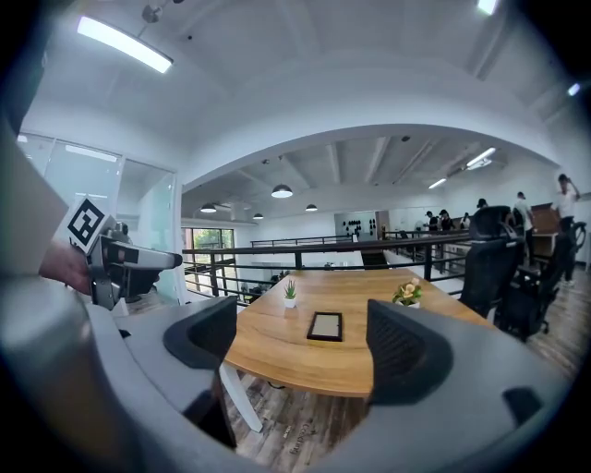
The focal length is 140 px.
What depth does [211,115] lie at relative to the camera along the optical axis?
1.59m

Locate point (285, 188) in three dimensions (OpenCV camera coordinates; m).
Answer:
(-0.264, -1.003, 3.099)

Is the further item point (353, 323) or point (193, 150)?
point (193, 150)

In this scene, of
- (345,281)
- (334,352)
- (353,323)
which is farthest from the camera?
(345,281)

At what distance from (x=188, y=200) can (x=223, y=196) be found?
132.6 cm

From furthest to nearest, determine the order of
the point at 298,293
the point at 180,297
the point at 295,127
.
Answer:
the point at 180,297 → the point at 295,127 → the point at 298,293

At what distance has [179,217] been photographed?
1.94 metres

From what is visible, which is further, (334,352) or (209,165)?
(209,165)

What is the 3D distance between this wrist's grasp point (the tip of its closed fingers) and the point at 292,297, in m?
0.55

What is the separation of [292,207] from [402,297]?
6228mm

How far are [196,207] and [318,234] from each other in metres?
5.16

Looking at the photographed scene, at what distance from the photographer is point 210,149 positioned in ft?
6.00

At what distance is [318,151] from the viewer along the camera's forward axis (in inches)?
143.34

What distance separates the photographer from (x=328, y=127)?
1244 mm

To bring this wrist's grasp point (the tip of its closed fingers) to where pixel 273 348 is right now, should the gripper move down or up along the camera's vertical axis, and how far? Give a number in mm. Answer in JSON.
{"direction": "down", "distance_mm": 295}

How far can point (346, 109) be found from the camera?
1.18 metres

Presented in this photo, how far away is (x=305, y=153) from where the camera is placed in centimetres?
375.9

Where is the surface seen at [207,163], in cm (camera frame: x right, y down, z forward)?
(-140.3, -108.8, 182.2)

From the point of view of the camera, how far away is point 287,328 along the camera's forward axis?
1.459 feet

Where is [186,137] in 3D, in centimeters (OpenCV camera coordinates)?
(-200.0, -172.0, 181.1)

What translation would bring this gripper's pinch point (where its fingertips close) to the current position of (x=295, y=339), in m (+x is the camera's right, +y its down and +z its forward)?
(-0.001, 0.291, 0.279)

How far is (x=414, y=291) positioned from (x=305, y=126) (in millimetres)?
1708

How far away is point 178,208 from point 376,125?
9.847 ft

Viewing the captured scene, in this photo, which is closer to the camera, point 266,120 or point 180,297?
point 266,120

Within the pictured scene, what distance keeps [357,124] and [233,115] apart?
6.014 feet

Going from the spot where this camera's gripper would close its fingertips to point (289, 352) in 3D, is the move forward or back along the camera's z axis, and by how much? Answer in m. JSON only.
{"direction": "forward", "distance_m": 0.222}

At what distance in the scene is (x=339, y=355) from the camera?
0.30 m
